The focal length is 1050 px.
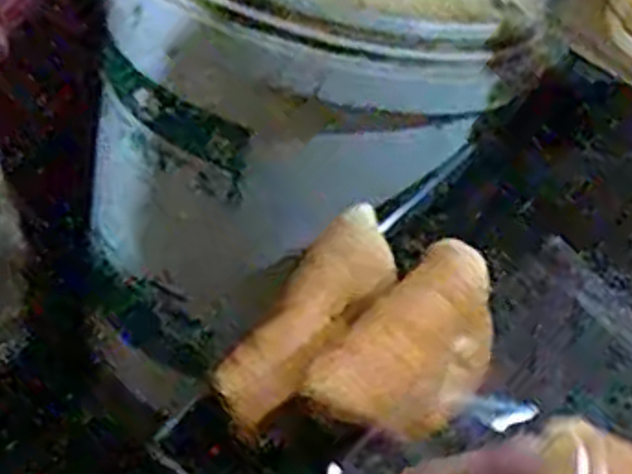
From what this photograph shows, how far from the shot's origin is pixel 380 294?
591 millimetres

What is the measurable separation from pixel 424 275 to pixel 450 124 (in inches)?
6.05

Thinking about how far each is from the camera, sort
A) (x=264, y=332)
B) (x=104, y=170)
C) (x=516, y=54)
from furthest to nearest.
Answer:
(x=104, y=170)
(x=516, y=54)
(x=264, y=332)

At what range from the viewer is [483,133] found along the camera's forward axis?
0.712 metres

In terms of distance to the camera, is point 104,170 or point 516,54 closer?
point 516,54

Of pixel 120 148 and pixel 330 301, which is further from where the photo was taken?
pixel 120 148

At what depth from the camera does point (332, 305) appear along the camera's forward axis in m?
0.594

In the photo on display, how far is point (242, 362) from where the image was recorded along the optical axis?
576 millimetres

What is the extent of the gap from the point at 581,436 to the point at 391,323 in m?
0.281

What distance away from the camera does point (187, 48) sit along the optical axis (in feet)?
2.265

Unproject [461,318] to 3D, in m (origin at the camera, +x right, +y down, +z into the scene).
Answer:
(0.082, 0.046, 0.592)

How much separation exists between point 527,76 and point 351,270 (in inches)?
7.95

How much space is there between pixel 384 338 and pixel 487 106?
203 mm

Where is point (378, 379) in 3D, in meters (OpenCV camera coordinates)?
(0.034, 0.078, 0.575)

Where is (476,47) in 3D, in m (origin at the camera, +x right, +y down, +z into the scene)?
(0.105, -0.124, 0.688)

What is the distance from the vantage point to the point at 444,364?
0.588m

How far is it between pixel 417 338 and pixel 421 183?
0.166m

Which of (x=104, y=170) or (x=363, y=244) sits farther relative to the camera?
(x=104, y=170)

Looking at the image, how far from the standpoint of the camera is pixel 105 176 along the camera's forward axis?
0.760 metres

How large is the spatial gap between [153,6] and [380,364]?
275 millimetres

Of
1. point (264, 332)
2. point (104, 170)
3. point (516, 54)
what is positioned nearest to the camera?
point (264, 332)

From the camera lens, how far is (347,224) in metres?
0.607

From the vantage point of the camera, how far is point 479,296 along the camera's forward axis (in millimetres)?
594
